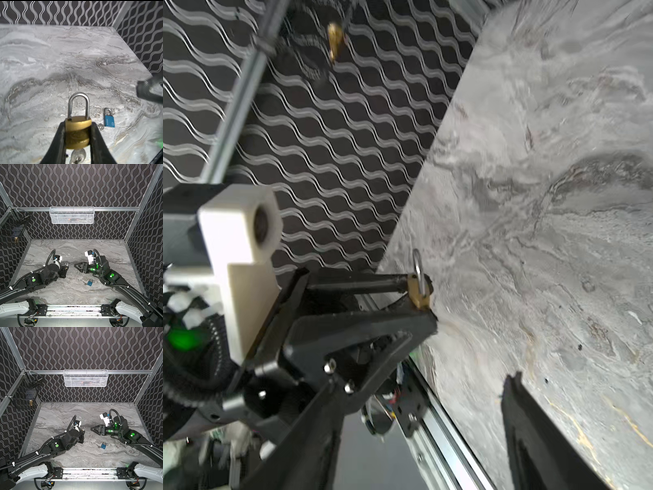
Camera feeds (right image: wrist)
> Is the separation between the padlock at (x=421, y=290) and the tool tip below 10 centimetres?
Yes
